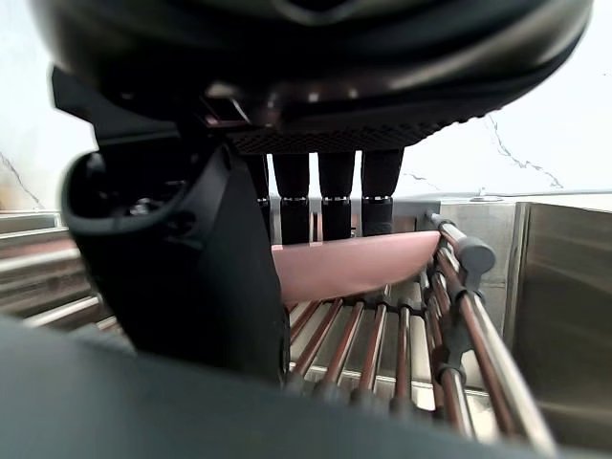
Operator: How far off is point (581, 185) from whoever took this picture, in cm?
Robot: about 38.2 centimetres
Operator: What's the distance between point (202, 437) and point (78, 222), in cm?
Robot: about 3.6 centimetres
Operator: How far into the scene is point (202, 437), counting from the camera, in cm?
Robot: about 3.6 centimetres
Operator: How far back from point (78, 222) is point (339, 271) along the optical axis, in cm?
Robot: about 6.7 centimetres
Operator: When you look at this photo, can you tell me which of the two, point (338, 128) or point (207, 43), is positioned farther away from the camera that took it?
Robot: point (338, 128)
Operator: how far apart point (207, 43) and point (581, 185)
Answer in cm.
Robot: about 50.8 centimetres
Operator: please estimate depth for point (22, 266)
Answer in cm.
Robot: about 17.2 centimetres
